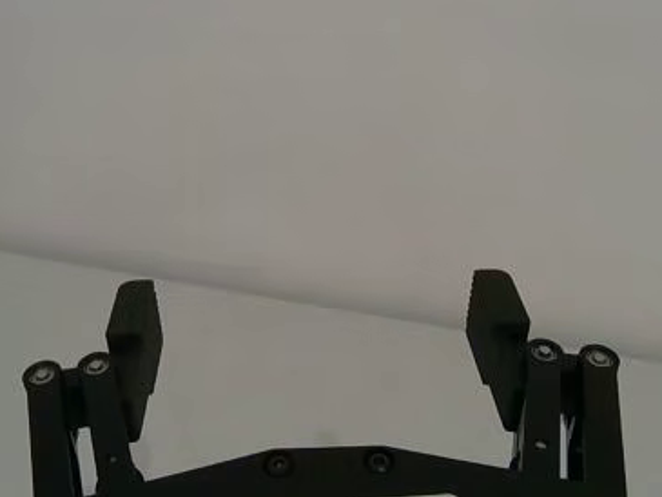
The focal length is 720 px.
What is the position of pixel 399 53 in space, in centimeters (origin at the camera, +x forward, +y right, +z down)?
(38.4, 3.7, -10.6)

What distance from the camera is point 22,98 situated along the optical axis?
1.419 ft

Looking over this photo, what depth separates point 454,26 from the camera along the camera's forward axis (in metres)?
0.37

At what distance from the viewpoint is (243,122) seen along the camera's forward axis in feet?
1.38

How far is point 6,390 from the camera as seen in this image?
0.35 metres

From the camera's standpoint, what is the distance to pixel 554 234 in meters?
0.43

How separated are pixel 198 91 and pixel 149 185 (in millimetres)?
75

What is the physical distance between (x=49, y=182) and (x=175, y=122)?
0.339 ft

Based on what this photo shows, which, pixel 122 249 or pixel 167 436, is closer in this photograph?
pixel 167 436

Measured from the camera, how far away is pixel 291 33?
387mm

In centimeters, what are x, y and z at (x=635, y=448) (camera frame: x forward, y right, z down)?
(35.7, 14.7, 9.7)

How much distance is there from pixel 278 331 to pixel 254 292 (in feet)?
0.23

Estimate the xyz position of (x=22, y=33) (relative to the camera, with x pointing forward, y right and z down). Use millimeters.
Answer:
(410, -184, -129)

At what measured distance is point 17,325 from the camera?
1.287ft

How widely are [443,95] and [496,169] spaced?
54mm

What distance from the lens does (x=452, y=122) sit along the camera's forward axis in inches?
15.78

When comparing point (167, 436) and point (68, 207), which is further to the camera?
point (68, 207)

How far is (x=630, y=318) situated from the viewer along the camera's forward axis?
1.472 feet

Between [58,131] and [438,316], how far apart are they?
27.0cm
